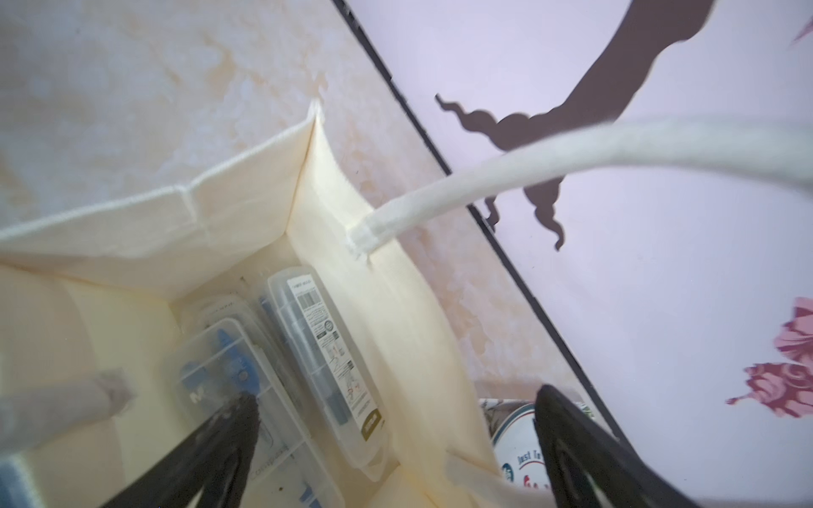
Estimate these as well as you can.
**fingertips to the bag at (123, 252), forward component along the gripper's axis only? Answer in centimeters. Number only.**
3.2

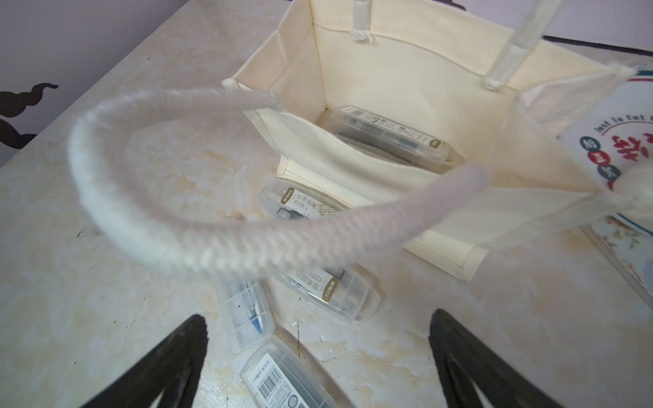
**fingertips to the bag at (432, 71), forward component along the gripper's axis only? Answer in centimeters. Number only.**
16.1

